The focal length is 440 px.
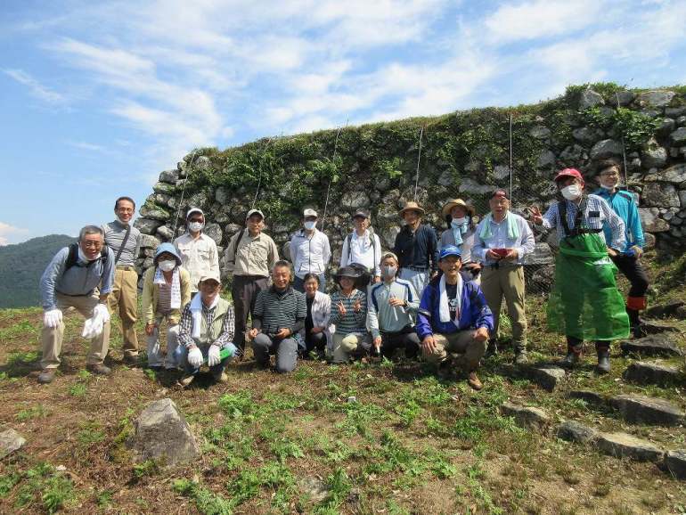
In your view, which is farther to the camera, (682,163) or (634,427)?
(682,163)

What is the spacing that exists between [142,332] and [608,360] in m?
7.40

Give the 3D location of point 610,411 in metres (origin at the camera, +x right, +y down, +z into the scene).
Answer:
(2.67, 1.53, 4.34)

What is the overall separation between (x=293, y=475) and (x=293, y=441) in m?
0.48

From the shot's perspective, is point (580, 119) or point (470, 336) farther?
point (580, 119)

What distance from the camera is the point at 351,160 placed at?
1124 cm

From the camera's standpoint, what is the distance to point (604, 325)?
498 cm

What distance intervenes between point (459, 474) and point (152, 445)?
254 centimetres

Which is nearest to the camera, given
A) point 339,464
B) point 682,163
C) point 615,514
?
point 615,514

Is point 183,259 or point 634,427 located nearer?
point 634,427

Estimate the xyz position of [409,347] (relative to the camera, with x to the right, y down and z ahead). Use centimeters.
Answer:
(94, 128, 615)

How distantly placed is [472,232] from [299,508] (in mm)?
4580

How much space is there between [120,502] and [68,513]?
1.11 ft

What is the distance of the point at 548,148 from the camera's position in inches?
370

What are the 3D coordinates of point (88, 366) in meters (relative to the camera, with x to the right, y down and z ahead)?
(-3.35, 1.44, 5.73)

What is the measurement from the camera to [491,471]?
138 inches

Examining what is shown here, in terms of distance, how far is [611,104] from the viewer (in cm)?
896

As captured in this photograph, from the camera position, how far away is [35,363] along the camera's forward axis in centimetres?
622

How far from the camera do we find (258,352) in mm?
6016

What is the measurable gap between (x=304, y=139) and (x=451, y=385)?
8.58 meters

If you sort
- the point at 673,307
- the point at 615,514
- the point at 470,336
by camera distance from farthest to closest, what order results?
1. the point at 673,307
2. the point at 470,336
3. the point at 615,514

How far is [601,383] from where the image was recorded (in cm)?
482

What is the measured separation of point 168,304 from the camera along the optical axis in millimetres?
5918
